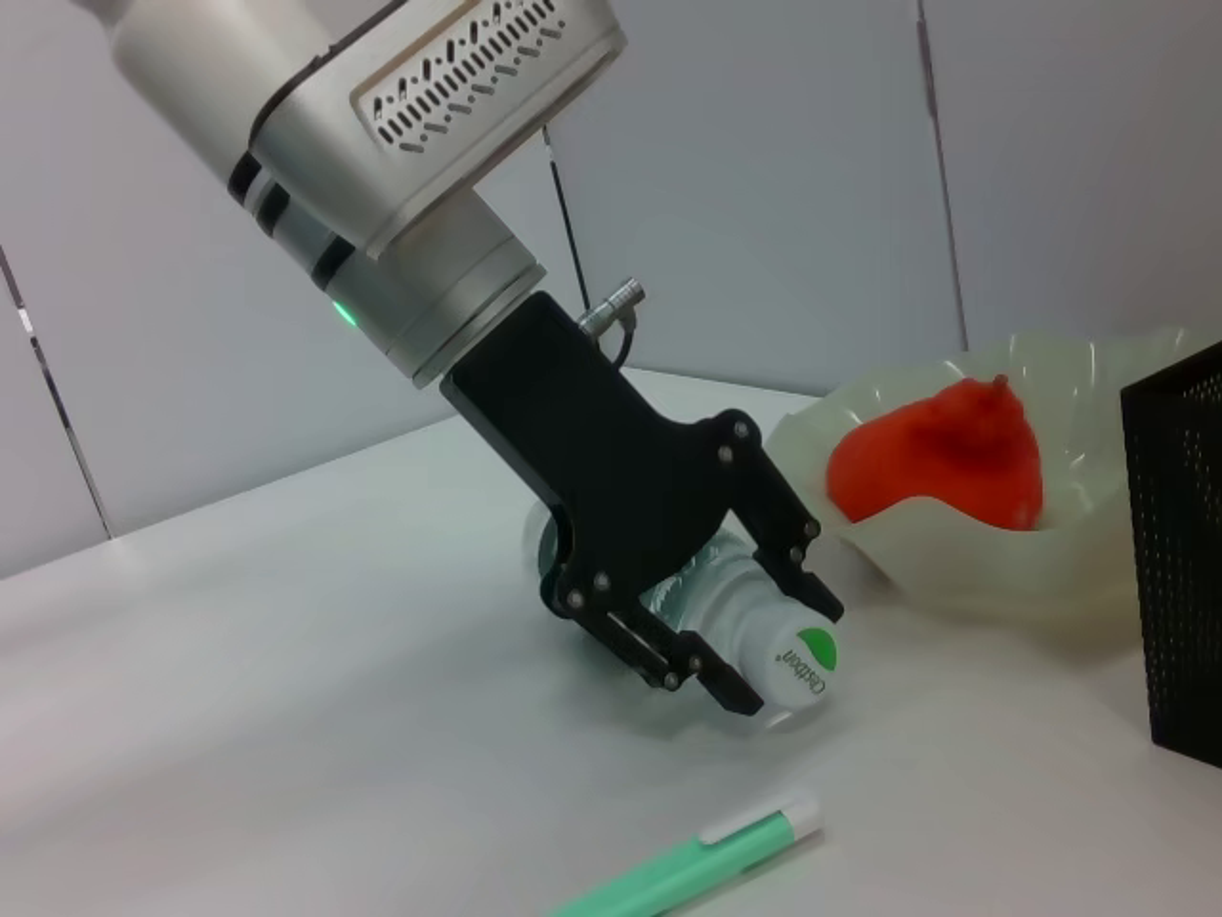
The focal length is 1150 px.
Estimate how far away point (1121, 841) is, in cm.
30.9
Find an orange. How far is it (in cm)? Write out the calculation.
Location: (948, 453)
Endpoints: (833, 452), (1039, 452)
Span in the image = 1039 − 833 = 206 px
True span ≈ 8.2 cm
Depth = focal length × true span / span in the image = 1150 × 8.2 / 206 = 45.8 cm
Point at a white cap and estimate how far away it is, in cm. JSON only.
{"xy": [804, 660], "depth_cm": 37.0}
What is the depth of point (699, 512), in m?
0.358
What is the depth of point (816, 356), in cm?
73.8
